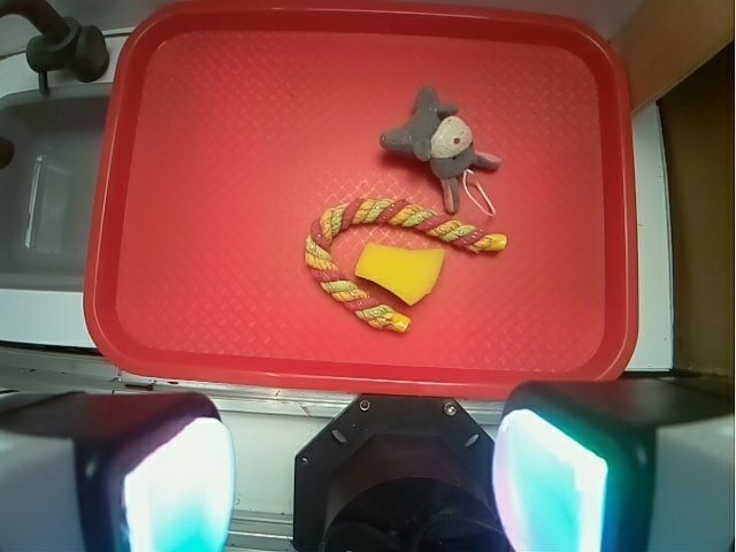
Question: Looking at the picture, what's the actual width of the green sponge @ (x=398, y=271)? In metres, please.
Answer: About 0.036 metres

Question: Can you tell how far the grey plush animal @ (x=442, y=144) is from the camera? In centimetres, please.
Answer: About 27.0 centimetres

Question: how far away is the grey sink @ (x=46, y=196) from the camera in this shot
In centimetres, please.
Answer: About 31.5 centimetres

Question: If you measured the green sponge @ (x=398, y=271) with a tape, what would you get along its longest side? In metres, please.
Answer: About 0.060 metres

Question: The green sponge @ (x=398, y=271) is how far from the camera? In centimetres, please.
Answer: About 28.2 centimetres

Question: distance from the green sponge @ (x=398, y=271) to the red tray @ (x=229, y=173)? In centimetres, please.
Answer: About 15.5 centimetres

